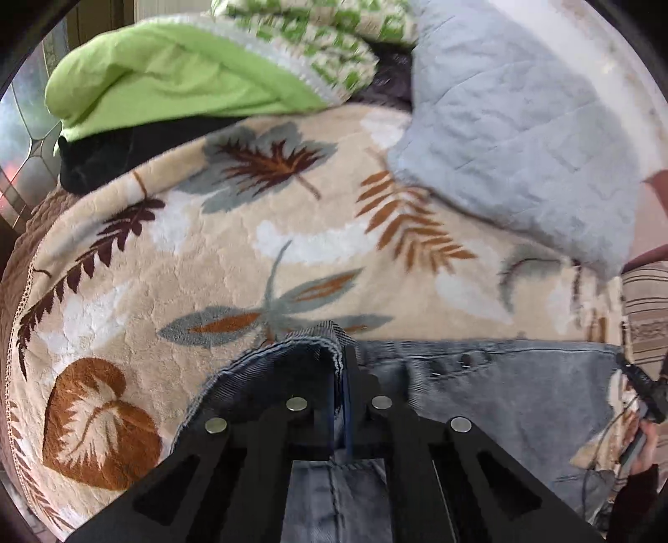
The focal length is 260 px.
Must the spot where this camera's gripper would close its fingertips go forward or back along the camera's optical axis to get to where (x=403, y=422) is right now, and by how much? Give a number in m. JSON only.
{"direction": "back", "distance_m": 0.062}

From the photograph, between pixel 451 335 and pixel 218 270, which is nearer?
pixel 218 270

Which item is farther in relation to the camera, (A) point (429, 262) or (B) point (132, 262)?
(A) point (429, 262)

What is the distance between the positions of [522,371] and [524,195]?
0.210m

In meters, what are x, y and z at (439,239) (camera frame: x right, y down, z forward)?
(0.116, -0.052, 0.260)

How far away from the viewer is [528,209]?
0.822 feet

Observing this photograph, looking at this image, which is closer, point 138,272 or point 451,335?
point 138,272

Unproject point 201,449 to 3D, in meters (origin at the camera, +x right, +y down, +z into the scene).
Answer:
(-0.037, 0.045, 0.054)

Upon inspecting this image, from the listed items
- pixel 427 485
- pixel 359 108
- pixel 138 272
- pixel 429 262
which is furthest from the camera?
pixel 359 108

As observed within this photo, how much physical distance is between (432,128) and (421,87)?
66mm

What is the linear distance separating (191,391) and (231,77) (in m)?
0.289

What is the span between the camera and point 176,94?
0.170 meters

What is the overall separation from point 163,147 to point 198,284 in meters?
0.151

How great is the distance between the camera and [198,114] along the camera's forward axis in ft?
0.655

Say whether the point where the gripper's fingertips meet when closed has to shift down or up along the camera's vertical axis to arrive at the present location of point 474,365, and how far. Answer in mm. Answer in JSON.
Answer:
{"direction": "down", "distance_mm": 36}

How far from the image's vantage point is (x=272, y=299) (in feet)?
0.635

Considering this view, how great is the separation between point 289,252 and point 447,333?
16.0 cm

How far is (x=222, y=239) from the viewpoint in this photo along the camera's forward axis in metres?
0.203

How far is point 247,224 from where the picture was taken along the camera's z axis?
8.38 inches

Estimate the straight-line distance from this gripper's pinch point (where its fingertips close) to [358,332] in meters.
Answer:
0.068

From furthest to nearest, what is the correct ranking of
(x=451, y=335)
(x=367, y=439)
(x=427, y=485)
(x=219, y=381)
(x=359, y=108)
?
(x=359, y=108) → (x=451, y=335) → (x=219, y=381) → (x=367, y=439) → (x=427, y=485)

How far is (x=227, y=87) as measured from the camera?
18.8 centimetres

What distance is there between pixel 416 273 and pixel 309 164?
0.526 ft

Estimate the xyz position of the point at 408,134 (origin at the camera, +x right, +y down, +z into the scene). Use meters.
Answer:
(0.103, -0.207, 0.293)

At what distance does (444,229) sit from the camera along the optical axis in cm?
26.9

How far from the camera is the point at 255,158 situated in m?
0.243

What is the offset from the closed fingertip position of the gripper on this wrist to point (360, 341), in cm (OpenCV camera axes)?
(2.1, 0.7, 6.2)
